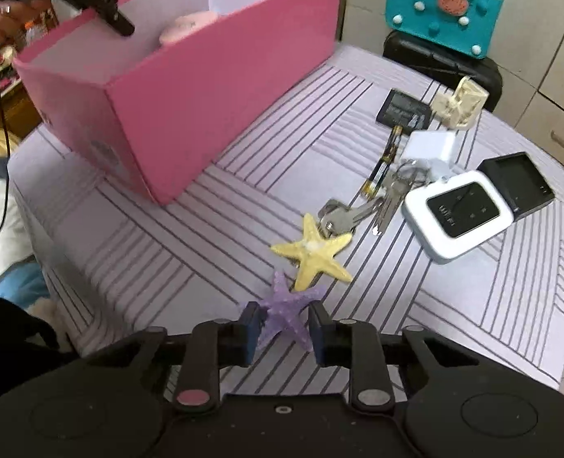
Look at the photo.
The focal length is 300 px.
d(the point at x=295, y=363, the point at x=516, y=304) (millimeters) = 171
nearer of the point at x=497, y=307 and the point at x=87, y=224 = point at x=497, y=307
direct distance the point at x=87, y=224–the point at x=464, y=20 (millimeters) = 878
